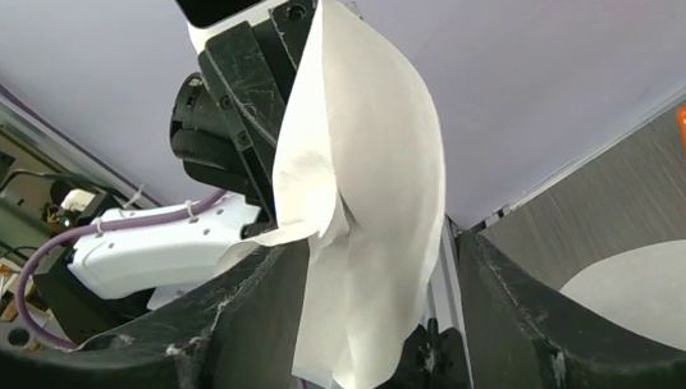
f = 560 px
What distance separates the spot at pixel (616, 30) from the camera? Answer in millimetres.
645mm

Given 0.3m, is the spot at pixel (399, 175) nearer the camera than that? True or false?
true

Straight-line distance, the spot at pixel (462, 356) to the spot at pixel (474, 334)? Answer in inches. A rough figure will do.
21in

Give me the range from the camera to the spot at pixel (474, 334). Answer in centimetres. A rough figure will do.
12cm

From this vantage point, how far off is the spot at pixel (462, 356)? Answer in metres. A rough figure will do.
0.62m

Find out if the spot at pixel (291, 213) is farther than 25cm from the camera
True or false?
false

